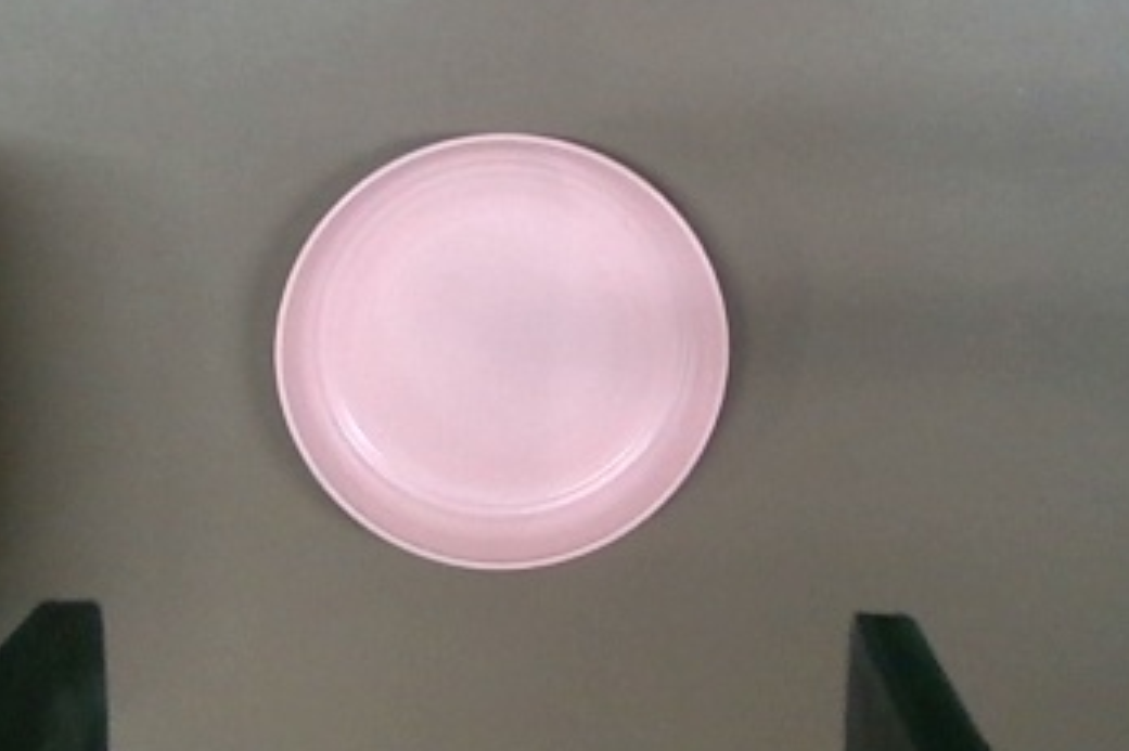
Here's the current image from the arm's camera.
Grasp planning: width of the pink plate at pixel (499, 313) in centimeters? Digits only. 20.0
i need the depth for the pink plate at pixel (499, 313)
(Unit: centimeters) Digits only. 57.1
